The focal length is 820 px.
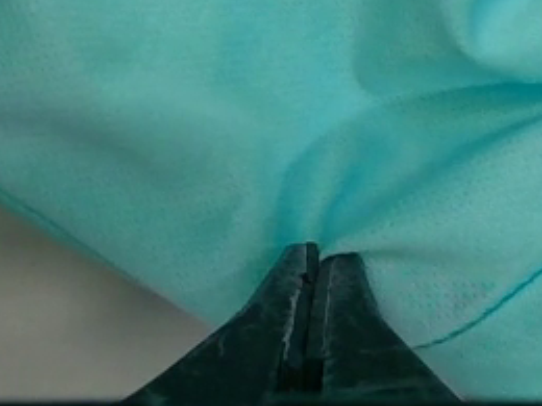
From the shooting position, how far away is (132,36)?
16.9cm

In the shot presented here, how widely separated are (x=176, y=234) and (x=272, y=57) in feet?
0.139

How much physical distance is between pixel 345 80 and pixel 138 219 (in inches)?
2.08

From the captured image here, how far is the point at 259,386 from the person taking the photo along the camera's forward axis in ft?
0.281

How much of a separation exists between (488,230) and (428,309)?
20 millimetres

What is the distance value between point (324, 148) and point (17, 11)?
2.64 inches

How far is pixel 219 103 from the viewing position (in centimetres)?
17.1

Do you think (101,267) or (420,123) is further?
(101,267)

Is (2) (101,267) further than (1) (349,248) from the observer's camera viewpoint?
Yes

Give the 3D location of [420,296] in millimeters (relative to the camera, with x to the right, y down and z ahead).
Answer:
(30, 19, 162)

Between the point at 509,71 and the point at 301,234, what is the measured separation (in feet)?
0.183

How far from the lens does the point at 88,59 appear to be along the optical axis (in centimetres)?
16.5

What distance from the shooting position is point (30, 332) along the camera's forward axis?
0.211 m

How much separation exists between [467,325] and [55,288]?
104mm

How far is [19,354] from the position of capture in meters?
0.212

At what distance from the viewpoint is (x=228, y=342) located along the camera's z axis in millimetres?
100

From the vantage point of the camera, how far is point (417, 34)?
0.170 metres

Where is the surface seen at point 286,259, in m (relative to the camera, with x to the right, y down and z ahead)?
(0.003, 0.009, 0.138)

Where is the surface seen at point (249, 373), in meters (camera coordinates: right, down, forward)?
(-0.002, 0.018, 0.090)

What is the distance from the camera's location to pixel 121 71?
0.548ft
